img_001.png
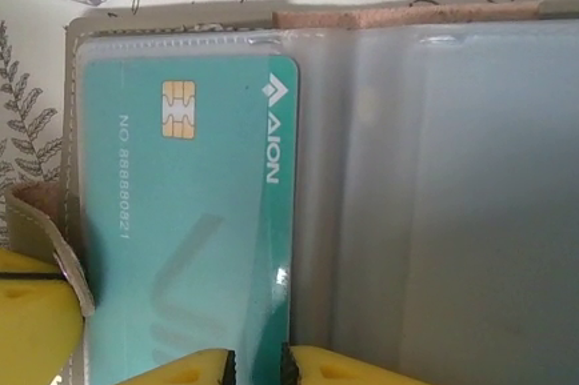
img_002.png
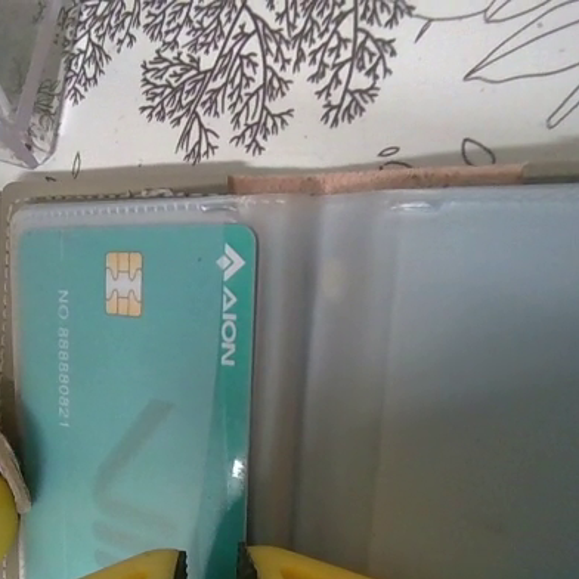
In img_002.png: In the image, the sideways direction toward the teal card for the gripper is left.
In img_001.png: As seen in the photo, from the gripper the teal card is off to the left.
